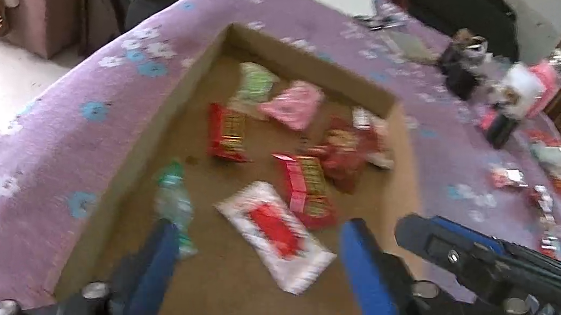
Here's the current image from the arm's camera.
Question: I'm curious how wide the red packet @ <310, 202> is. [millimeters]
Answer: 28 millimeters

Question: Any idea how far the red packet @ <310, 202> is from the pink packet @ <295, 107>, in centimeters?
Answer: 9.2 centimeters

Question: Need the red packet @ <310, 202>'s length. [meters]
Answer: 0.055 meters

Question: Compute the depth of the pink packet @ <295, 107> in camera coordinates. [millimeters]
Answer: 285 millimeters

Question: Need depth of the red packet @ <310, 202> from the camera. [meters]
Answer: 0.227 meters

